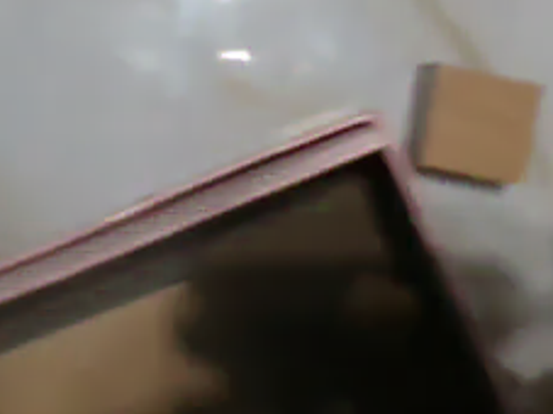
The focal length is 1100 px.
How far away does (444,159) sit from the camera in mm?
304

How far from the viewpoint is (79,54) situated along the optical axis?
32.2 cm

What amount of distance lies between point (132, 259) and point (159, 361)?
0.085 ft

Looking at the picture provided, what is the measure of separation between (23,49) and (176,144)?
0.170 feet

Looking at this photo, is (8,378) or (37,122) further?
(37,122)

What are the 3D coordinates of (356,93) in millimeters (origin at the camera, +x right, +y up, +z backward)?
(24, 34, -327)

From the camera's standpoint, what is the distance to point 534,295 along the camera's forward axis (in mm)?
337

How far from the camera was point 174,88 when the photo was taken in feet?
1.064

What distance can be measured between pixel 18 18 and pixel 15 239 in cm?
6.5

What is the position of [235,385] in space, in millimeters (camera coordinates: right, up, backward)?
(-10, -44, -271)

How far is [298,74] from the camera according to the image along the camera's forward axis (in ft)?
1.067

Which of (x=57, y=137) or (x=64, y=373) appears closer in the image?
(x=64, y=373)

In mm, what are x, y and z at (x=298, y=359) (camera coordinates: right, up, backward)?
(5, -38, -273)

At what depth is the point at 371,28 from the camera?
32.5 centimetres

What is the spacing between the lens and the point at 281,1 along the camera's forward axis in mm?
323

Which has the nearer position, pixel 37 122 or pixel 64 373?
pixel 64 373

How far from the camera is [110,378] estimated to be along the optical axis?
0.269 m

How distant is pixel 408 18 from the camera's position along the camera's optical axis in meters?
0.325

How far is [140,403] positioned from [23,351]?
31 millimetres

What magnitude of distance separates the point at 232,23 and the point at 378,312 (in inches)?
3.99

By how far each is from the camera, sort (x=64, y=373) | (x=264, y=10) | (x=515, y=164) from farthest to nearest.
(x=264, y=10) → (x=515, y=164) → (x=64, y=373)

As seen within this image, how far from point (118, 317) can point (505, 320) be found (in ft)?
0.425

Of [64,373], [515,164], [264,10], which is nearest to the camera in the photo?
[64,373]
